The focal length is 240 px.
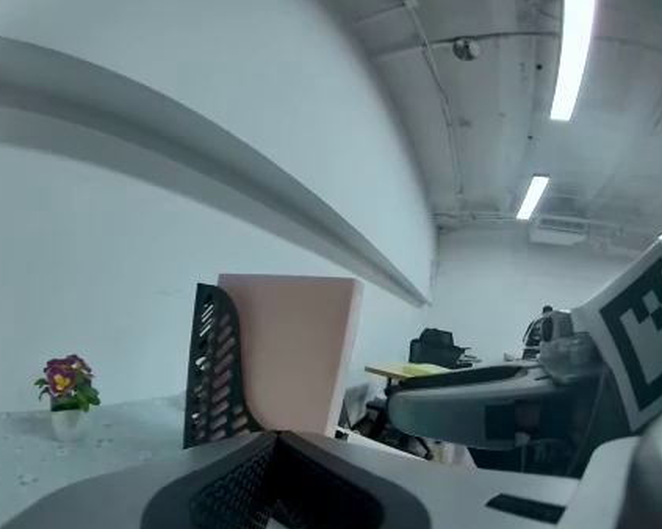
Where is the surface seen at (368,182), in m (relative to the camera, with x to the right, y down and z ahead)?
(0.234, -0.500, 1.473)

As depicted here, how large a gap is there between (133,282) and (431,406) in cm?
64.7

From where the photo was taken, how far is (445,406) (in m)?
0.119

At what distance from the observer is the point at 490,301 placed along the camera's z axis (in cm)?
406.7

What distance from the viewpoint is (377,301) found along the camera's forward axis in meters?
2.131

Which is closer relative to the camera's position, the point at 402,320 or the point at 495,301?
the point at 402,320

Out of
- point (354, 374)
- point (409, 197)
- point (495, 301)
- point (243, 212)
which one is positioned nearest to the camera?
point (243, 212)

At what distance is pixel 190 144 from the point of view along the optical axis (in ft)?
1.968

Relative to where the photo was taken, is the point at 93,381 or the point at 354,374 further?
the point at 354,374

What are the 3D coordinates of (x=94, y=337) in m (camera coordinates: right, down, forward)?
(-0.541, 0.146, 0.357)

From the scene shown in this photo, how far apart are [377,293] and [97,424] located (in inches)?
81.38

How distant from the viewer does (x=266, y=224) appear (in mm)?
914

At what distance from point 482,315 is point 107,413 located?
197.27 inches

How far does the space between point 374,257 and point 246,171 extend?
124.2cm

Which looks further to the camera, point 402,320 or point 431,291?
point 431,291

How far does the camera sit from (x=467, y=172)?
132.08 inches

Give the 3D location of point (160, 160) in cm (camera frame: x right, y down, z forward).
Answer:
(-44.8, -31.4, 53.9)

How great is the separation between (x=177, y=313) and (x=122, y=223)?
0.290 m

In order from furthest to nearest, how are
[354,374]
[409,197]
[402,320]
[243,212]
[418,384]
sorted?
[402,320], [409,197], [354,374], [243,212], [418,384]

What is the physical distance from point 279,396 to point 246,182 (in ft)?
2.527

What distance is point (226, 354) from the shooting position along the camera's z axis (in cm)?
30.0

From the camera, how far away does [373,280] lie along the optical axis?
2006mm

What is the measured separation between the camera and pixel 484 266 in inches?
167.65
